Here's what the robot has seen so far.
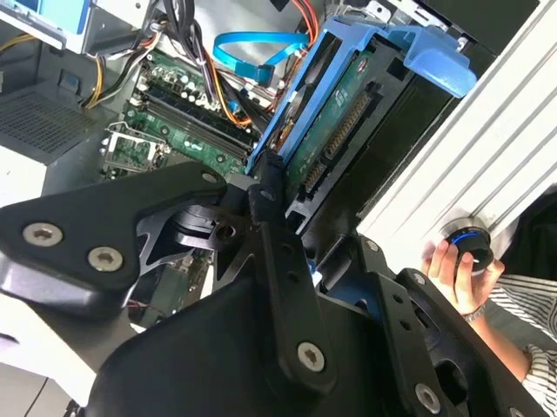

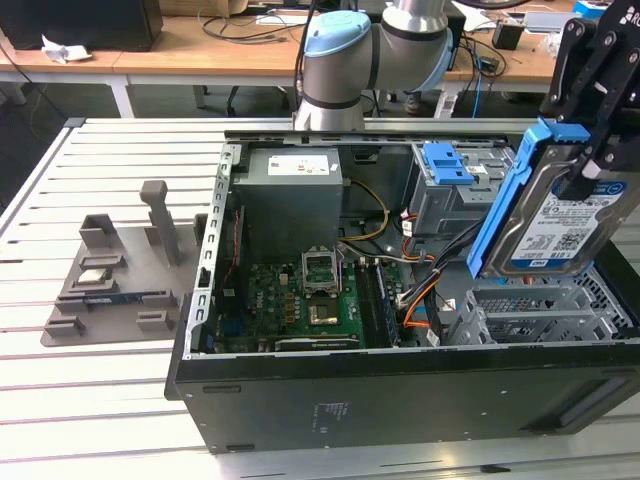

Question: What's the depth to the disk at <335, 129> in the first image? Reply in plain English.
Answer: The disk at <335, 129> in the first image appears at a camera distance of 12.0 cm.

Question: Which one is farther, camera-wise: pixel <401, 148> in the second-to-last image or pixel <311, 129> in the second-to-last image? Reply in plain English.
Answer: Of pixel <401, 148> in the second-to-last image and pixel <311, 129> in the second-to-last image, the more remote from the camera is pixel <311, 129> in the second-to-last image.

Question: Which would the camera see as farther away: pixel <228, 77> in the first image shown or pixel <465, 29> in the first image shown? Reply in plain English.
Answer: Looking at pixel <228, 77> in the first image shown and pixel <465, 29> in the first image shown, the one further back is pixel <228, 77> in the first image shown.

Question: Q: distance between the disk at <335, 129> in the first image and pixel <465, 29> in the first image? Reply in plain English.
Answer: From the disk at <335, 129> in the first image to pixel <465, 29> in the first image it is 16.5 cm.

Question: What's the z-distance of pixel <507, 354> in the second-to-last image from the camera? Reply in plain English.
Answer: In camera coordinates, pixel <507, 354> in the second-to-last image has a depth of 62.9 cm.

